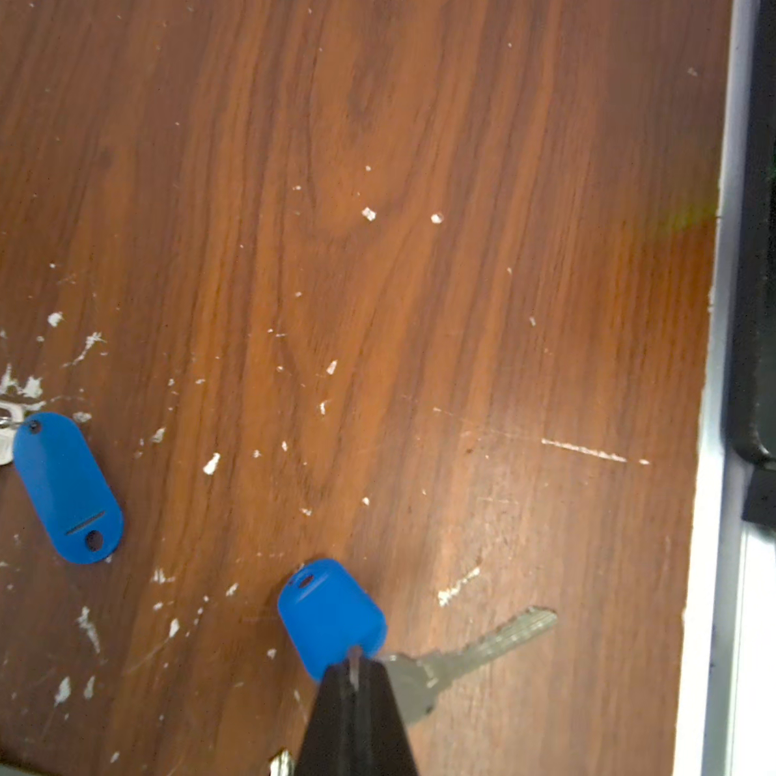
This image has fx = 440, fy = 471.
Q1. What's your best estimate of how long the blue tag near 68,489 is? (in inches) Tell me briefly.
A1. Approximately 2.0 inches.

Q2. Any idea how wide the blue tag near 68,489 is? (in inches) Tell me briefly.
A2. 0.9 inches, roughly.

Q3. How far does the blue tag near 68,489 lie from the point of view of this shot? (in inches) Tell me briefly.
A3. The depth is 5.5 inches.

